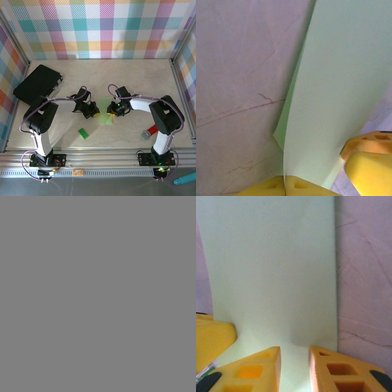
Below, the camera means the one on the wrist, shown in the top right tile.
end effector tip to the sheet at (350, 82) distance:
6.1 cm.
